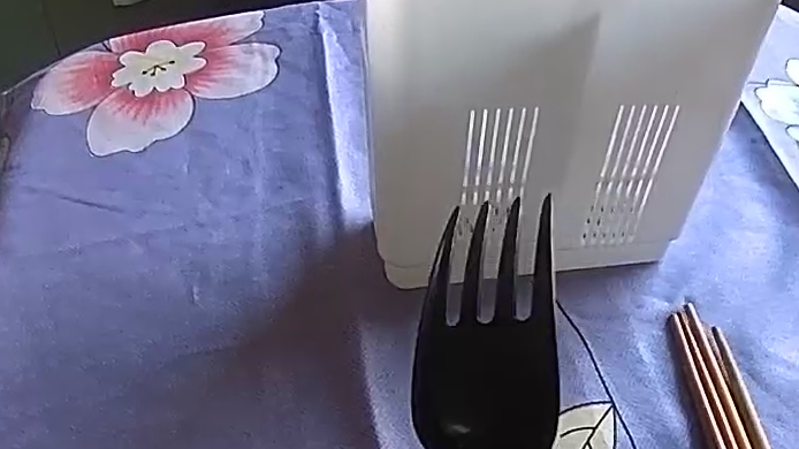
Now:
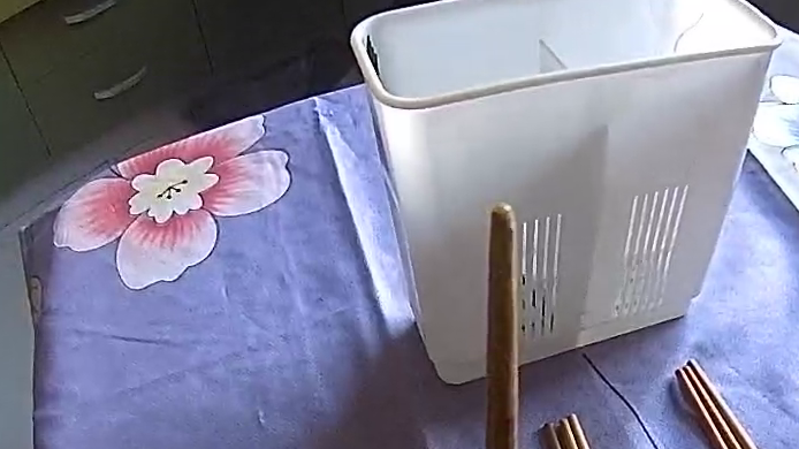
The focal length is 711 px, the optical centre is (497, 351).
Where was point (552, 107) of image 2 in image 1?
out of view
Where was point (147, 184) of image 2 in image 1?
[135, 60]
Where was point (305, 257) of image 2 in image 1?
[275, 145]
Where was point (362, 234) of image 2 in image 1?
[337, 130]
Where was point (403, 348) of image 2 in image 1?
[355, 244]
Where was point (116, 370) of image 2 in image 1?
[62, 229]
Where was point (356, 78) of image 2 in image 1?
hidden
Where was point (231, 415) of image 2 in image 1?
[166, 286]
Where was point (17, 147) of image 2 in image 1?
[28, 42]
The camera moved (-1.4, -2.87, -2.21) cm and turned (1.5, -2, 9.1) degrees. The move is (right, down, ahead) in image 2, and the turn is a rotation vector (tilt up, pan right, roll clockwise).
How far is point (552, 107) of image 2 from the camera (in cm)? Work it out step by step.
Match in image 1: out of view, so can't triangulate
Depth by eye ≈ 21.0 cm
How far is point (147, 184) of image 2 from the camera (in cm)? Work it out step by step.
Match in image 1: (135, 60)
Lens distortion: too large to triangulate
Depth by eye ≈ 42.5 cm
